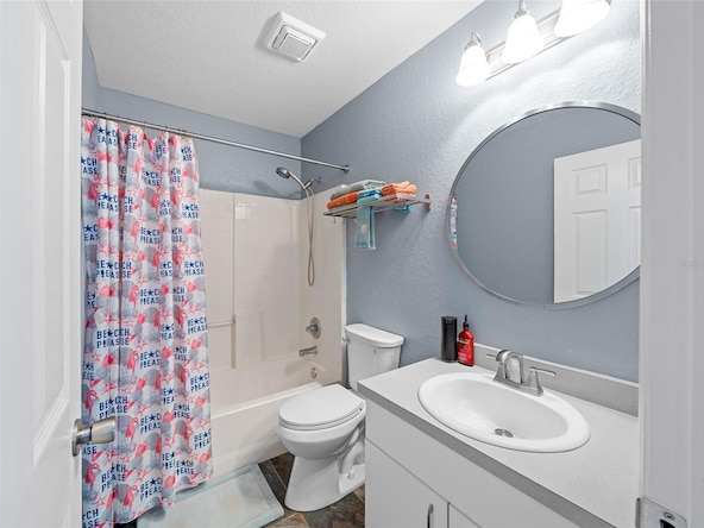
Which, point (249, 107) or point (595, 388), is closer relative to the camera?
point (595, 388)

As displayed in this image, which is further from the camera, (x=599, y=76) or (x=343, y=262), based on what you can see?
(x=343, y=262)

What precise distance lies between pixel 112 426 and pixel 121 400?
0.94m

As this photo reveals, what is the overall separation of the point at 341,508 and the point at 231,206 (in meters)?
2.06

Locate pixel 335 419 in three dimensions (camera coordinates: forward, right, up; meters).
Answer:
(1.39, -0.08, -0.74)

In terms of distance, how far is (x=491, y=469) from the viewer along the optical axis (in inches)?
28.7

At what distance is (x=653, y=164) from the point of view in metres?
0.33

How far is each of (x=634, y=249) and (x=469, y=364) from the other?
2.30 ft

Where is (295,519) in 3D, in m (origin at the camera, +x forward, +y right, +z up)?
(1.39, -0.27, -1.22)

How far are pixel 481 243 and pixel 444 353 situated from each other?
1.72 feet

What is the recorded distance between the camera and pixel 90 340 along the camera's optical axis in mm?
1225

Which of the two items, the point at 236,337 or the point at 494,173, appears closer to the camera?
the point at 494,173

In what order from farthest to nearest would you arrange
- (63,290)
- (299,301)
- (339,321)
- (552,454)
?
(299,301), (339,321), (552,454), (63,290)

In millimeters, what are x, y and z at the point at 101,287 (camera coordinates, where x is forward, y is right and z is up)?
(1247, -1098, -101)

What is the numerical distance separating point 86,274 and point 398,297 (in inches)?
59.9

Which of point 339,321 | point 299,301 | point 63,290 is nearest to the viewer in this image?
point 63,290

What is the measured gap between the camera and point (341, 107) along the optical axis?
83.9 inches

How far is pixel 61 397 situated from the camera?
518mm

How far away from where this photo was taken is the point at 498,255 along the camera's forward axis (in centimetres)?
125

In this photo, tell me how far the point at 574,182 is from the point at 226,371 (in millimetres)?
2369

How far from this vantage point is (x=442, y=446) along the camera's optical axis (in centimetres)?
85

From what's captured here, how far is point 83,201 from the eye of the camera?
4.15 feet

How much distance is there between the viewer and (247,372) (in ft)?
7.50
